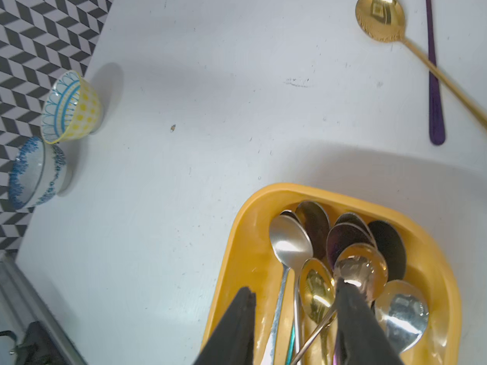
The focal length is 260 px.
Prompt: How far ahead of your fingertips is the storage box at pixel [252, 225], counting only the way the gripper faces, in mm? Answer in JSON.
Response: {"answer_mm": 110}

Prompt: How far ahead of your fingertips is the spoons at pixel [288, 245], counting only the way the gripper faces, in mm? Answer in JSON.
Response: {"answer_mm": 96}

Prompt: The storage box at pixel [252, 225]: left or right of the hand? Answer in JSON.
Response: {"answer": "left"}

